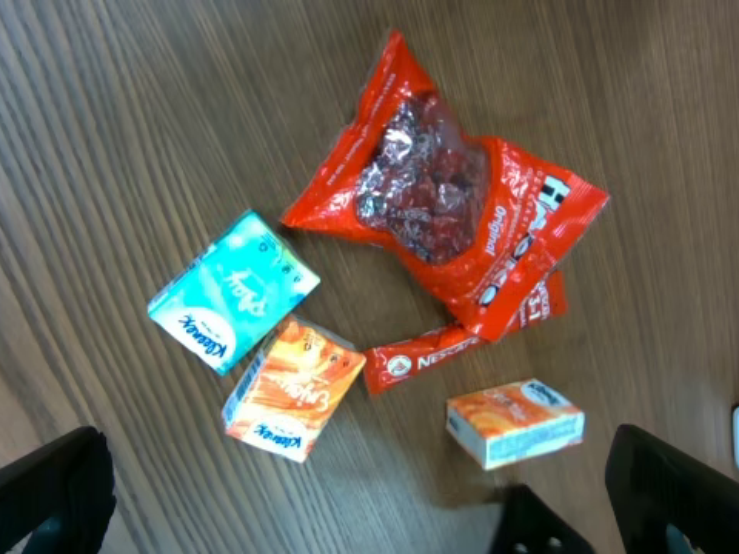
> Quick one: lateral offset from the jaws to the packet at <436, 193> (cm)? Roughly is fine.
right by 4cm
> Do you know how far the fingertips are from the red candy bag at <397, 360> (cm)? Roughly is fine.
about 22cm
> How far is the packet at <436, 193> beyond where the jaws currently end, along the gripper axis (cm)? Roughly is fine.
about 19cm
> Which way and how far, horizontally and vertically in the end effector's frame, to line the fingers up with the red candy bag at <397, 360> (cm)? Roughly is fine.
right by 2cm and down by 11cm
